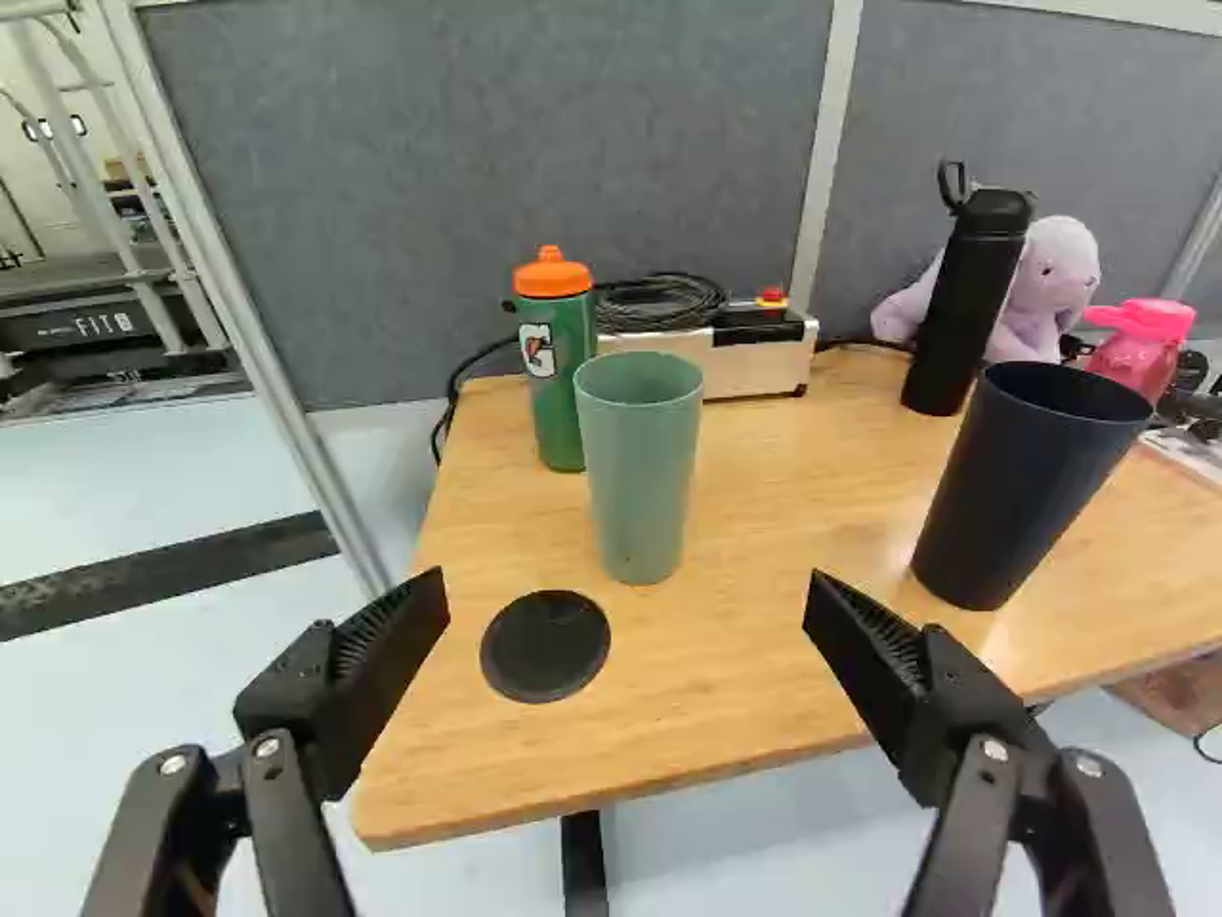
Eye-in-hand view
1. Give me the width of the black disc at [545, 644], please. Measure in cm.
~9.2cm
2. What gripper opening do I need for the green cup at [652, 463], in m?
~0.072m
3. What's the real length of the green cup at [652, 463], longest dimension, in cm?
~18.1cm
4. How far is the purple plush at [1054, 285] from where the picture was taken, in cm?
~57.8cm
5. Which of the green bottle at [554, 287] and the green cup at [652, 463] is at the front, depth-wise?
the green cup
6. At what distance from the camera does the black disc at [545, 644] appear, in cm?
~33.0cm
